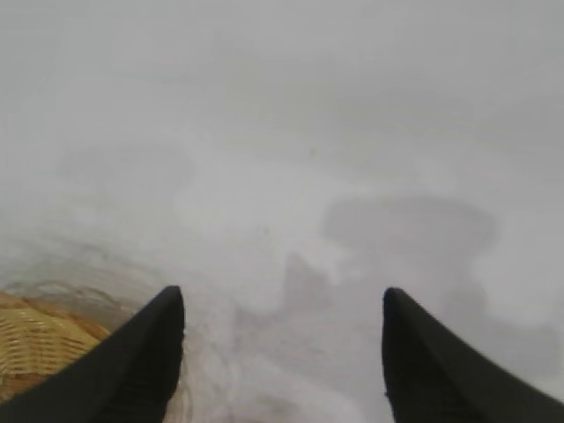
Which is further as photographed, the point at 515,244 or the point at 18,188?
the point at 18,188

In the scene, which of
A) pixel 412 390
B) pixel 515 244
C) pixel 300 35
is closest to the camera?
pixel 412 390

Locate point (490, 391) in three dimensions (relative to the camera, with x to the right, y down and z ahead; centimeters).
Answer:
(3.4, 3.1, 7.5)

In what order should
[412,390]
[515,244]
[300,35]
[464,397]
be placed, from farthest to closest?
[300,35] → [515,244] → [412,390] → [464,397]

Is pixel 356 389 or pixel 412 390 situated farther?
pixel 356 389

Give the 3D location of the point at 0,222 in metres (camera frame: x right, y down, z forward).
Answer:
(-0.183, 0.013, 0.294)

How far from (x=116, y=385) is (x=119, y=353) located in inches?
0.41

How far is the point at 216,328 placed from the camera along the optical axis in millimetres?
244

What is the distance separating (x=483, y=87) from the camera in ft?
0.747

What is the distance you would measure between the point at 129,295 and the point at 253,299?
7.5cm

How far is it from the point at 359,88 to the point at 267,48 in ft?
0.198

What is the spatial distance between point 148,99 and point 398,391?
0.759 feet

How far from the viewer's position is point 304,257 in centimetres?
23.8

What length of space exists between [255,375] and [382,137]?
0.462ft

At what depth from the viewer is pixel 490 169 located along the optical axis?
22.0 centimetres

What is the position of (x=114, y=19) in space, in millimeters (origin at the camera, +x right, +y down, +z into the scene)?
(-111, -118, 297)

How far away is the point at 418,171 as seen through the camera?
0.752 ft

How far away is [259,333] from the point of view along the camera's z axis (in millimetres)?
237

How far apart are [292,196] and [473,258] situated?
0.095 m

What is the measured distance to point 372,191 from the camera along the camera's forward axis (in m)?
0.234

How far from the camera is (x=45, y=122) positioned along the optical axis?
29.8 cm

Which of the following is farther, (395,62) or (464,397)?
(395,62)

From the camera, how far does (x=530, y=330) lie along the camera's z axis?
205 mm
